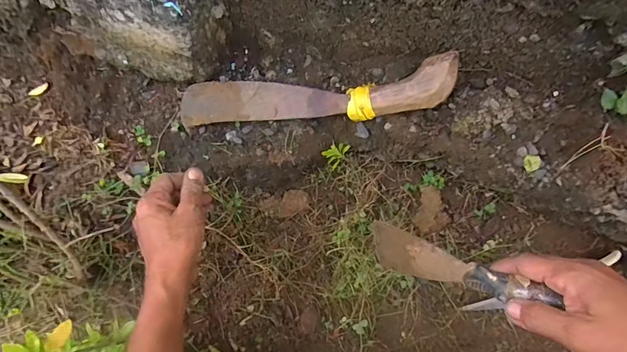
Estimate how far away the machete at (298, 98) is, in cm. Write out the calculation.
Edges: (179, 115), (456, 79)
True size parallel to the image plane ≈ 31.6 cm
Apparent size = √((456 − 179)² + (115 − 79)²) = 279 px
Focal length ≈ 390 px
Depth = focal length × true size / apparent size = 390 × 31.6 / 279 = 44.2 cm
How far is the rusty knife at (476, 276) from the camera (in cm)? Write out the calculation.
Edges: (373, 236), (563, 310)
True size parallel to the image plane ≈ 19.0 cm
Apparent size = √((563 − 373)² + (310 − 236)²) = 204 px
Depth = focal length × true size / apparent size = 390 × 19.0 / 204 = 36.3 cm
